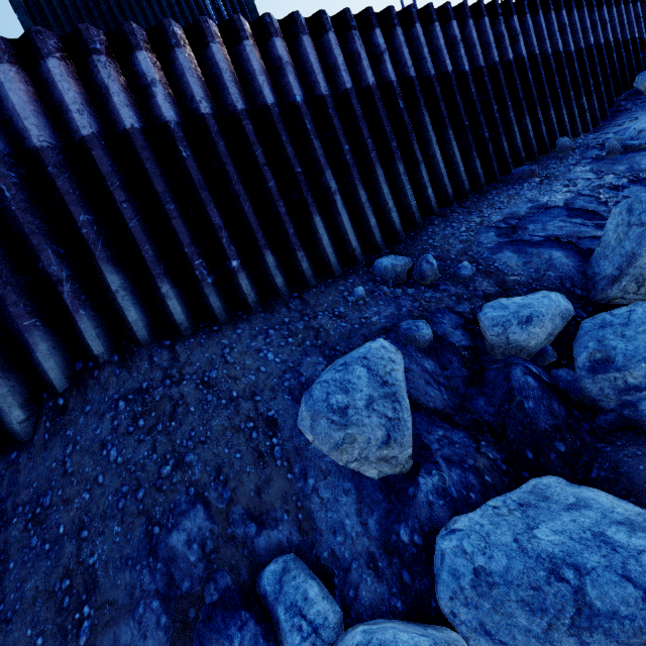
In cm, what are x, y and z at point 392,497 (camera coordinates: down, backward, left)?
(151, -279, -60)

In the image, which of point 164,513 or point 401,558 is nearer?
point 401,558

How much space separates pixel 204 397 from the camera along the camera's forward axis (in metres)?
3.70

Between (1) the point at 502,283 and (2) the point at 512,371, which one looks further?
(1) the point at 502,283

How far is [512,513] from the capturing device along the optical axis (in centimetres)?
204

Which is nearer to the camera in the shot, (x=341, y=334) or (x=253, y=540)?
(x=253, y=540)

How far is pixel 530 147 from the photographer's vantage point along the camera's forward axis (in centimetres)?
748

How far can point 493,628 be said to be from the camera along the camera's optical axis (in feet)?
5.72

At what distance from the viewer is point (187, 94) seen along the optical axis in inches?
175

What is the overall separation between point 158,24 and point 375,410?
5.60 m

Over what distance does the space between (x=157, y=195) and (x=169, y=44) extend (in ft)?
6.72

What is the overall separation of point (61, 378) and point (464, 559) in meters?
4.44

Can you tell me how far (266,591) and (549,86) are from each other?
11.2 m

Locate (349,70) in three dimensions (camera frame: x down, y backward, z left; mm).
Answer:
(-4382, -5598, -464)

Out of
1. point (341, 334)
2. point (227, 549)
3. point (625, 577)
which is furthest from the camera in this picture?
point (341, 334)

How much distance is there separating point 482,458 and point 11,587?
14.3 ft

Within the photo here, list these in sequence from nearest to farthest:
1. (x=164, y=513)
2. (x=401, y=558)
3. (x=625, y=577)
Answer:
(x=625, y=577), (x=401, y=558), (x=164, y=513)

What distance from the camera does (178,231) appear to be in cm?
434

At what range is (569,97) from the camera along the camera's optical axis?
808 centimetres

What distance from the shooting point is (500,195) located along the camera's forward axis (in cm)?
637

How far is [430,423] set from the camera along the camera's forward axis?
10.9 feet

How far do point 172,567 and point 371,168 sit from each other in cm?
601

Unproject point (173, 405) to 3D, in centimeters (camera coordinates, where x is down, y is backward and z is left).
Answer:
(93, -363, 169)
